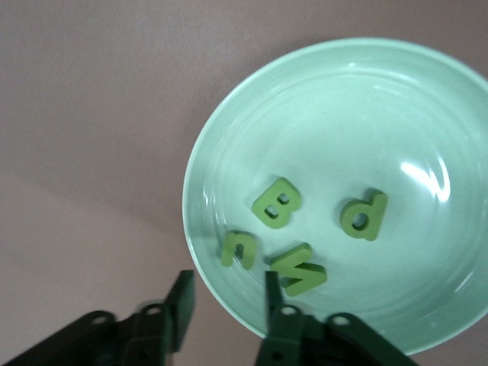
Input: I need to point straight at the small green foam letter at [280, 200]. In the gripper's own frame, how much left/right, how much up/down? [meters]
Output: Move the gripper 0.033 meters to the right and 0.050 meters up.
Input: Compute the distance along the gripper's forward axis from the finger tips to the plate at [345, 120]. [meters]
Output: Something like 0.026 meters.
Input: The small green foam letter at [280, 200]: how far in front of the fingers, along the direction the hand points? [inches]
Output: 1.4 inches ahead.
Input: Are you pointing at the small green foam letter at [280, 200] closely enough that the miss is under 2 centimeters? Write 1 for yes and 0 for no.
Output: 0
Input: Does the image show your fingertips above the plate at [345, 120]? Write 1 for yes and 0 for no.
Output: 0.
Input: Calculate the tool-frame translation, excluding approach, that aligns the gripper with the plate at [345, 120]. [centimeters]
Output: To center the plate at [345, 120] on the tool axis, the gripper moves 7.1 centimeters to the right and 10.1 centimeters up.
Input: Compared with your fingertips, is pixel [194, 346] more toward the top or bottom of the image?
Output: Pixel [194, 346] is nearer the bottom of the image than the fingertips.
